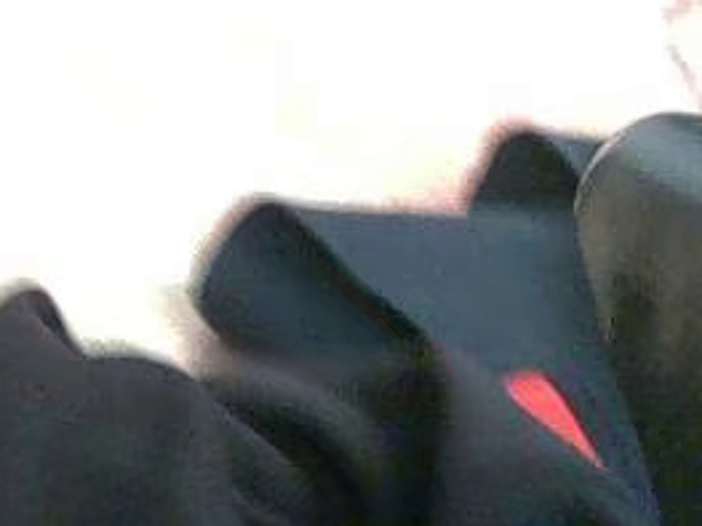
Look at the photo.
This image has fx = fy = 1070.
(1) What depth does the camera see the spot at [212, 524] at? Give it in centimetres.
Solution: roughly 10.8 cm
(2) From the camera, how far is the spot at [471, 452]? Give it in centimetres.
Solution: roughly 11.3 cm
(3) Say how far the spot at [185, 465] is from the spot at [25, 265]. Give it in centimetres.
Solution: roughly 11.9 cm
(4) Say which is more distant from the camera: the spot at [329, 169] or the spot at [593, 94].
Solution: the spot at [593, 94]
